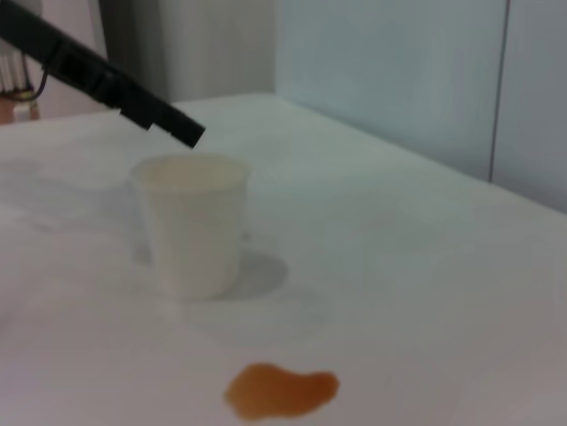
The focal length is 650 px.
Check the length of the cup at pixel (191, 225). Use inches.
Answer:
3.9
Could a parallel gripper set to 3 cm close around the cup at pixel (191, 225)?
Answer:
no
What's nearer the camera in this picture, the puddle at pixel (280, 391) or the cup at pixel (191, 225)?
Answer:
puddle
